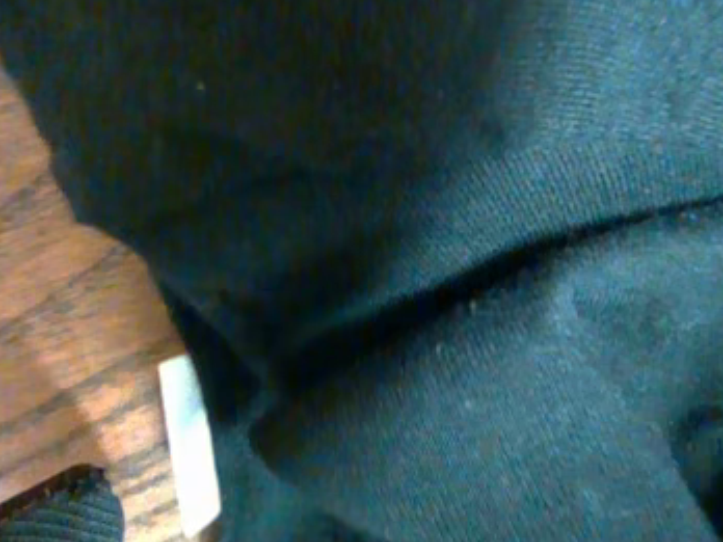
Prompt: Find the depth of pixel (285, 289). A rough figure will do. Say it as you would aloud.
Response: Nine centimetres

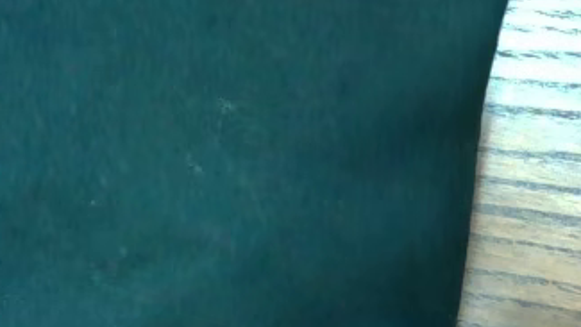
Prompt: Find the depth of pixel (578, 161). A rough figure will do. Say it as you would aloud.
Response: Sixteen centimetres

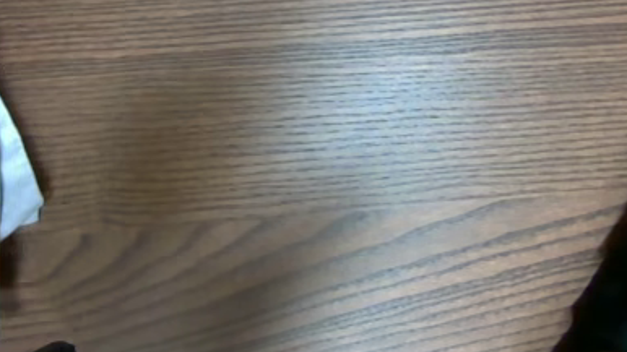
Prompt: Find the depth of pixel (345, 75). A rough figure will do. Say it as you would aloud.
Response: Twenty-eight centimetres

